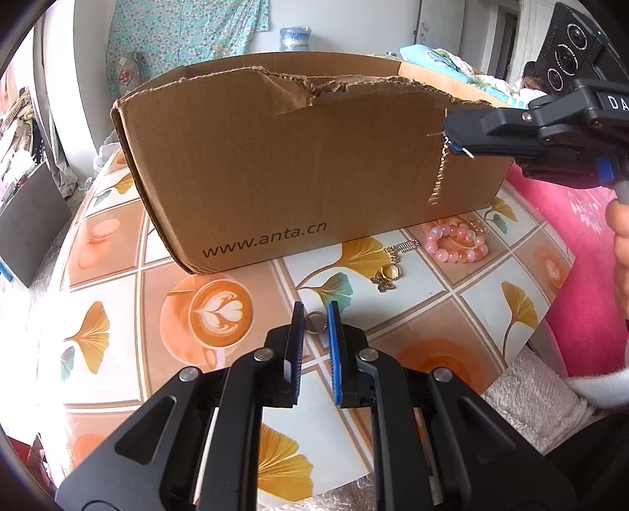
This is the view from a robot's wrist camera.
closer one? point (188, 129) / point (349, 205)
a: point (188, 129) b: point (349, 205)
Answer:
a
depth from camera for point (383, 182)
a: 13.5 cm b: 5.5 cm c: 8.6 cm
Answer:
a
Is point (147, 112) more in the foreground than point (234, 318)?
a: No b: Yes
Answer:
b
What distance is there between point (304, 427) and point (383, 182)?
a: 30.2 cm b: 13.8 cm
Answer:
b
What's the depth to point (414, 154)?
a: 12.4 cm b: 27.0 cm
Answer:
a
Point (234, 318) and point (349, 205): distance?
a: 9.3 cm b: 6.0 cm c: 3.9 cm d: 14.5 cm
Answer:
a
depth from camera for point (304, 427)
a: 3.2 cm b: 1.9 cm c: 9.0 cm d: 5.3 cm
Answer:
c
